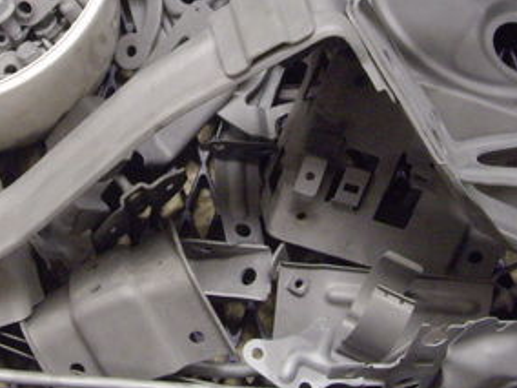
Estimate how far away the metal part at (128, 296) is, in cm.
81.1
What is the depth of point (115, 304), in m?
0.78
